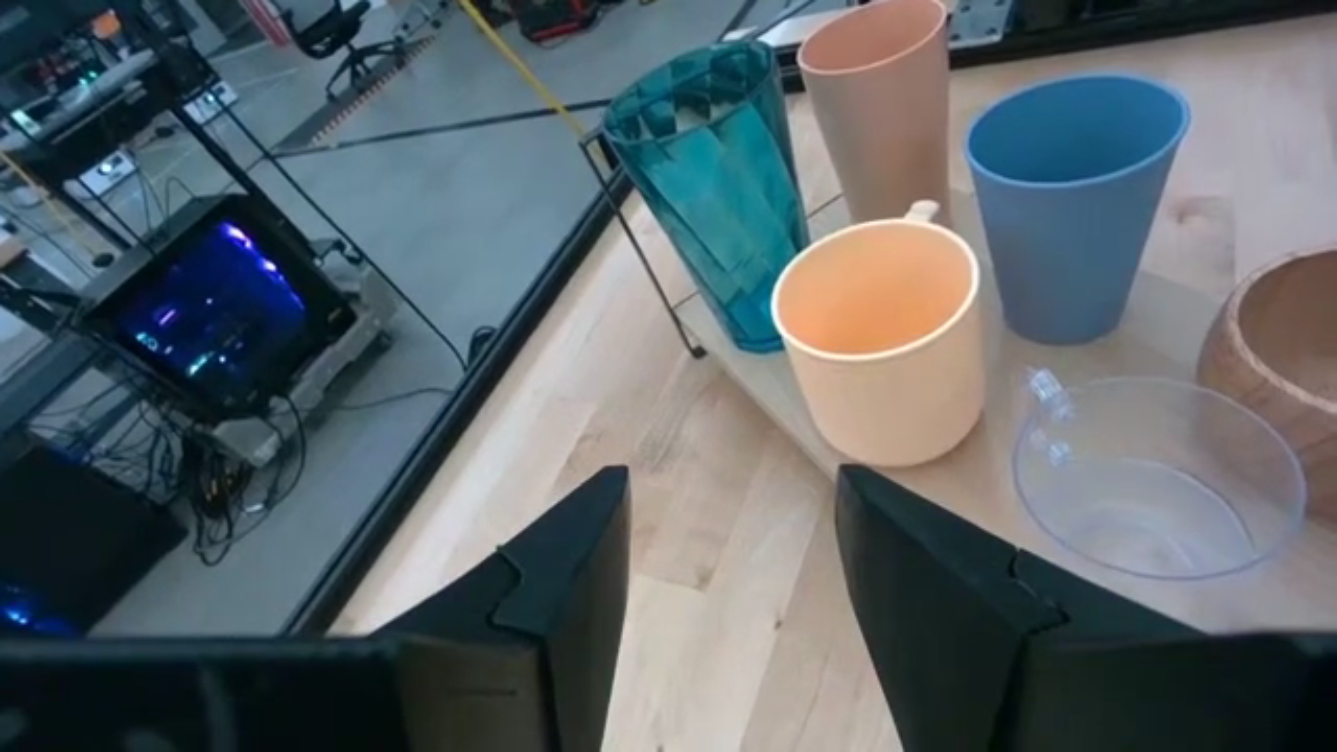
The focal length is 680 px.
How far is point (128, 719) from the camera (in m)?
0.04
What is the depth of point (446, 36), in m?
4.86
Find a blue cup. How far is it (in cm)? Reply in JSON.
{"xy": [1074, 145], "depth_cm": 31.0}
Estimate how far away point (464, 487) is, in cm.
49.3
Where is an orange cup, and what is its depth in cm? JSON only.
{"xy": [874, 301], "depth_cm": 32.6}
